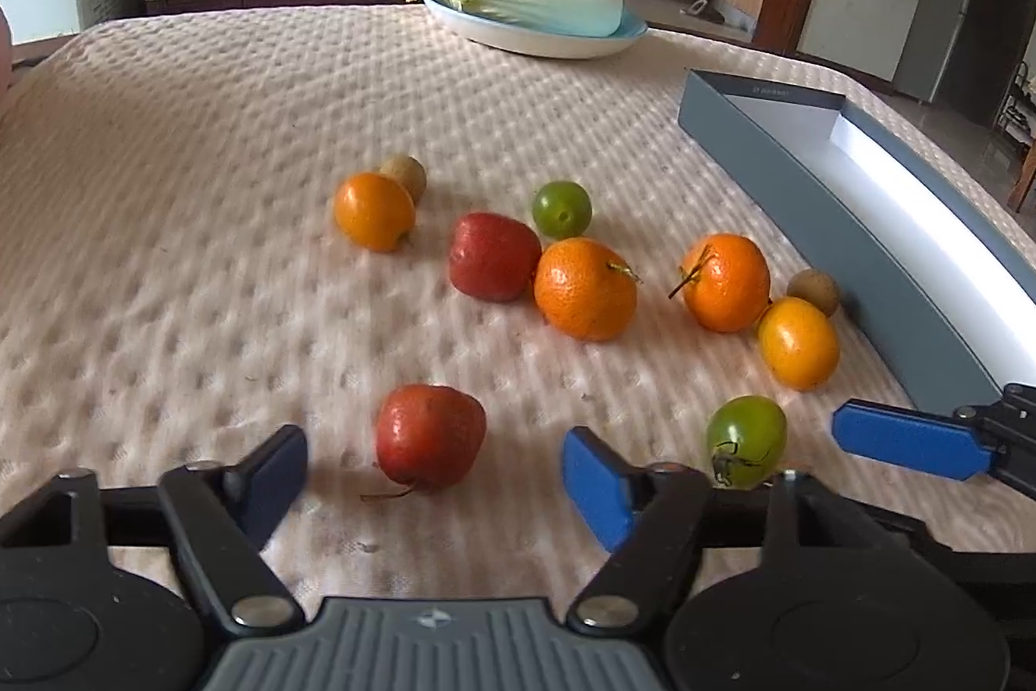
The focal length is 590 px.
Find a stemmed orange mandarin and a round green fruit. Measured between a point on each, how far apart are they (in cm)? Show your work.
Stemmed orange mandarin: at (585, 288), depth: about 19.6 cm
Round green fruit: at (562, 208), depth: about 24.4 cm
Difference in the image plane: about 3.6 cm
Depth difference = 24.4 - 19.6 = 4.8 cm
Distance = sqrt(difference in the image plane^2 + depth difference^2) = sqrt(3.6^2 + 4.8^2) = 6.0 cm
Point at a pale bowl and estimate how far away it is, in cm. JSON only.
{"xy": [516, 39], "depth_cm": 41.0}
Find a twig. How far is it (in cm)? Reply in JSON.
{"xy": [692, 274], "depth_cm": 21.4}
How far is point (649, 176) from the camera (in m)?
0.31
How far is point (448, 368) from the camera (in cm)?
19.9
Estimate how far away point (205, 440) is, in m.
0.17
